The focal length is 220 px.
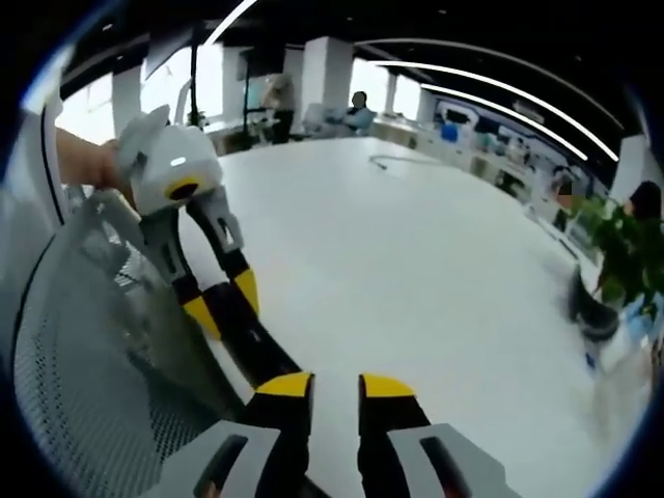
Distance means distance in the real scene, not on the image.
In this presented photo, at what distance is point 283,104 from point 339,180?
2289 mm

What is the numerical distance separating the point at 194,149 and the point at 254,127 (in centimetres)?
221.4

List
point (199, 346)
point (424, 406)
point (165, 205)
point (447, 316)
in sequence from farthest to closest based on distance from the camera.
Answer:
point (447, 316)
point (199, 346)
point (424, 406)
point (165, 205)

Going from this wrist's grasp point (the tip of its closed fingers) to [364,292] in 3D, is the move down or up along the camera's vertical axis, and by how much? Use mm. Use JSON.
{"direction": "up", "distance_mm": 26}

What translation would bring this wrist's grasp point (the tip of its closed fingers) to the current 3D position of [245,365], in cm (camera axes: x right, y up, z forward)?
(-8.5, -2.8, 3.5)

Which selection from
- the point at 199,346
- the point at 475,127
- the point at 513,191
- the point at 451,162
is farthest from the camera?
the point at 475,127

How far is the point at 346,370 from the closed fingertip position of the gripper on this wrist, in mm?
66

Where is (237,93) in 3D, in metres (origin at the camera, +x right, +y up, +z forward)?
(-1.475, 2.666, 2.356)

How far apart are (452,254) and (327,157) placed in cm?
54.2

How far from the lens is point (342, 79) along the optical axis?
274.8 cm

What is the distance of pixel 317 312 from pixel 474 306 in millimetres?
206

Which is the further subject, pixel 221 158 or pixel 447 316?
pixel 221 158

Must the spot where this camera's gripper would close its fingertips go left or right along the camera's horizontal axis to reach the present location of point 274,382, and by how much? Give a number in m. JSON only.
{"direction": "left", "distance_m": 0.038}

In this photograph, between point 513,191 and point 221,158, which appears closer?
point 221,158

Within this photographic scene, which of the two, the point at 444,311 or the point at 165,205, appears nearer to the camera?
the point at 165,205

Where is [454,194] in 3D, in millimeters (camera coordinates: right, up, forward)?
(361, 214, 554)

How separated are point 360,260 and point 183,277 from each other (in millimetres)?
216

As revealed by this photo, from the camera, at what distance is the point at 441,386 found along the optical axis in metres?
0.170

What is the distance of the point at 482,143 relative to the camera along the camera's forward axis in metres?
2.493

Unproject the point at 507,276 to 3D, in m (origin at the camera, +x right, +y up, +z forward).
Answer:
(0.310, -0.017, 0.300)

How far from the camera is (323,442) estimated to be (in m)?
0.131

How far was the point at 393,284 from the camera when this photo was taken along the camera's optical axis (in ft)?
0.874

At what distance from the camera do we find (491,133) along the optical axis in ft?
9.832

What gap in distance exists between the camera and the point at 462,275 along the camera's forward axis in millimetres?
290

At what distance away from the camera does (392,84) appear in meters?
3.525

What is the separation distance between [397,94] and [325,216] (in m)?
5.311

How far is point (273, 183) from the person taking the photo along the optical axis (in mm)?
475
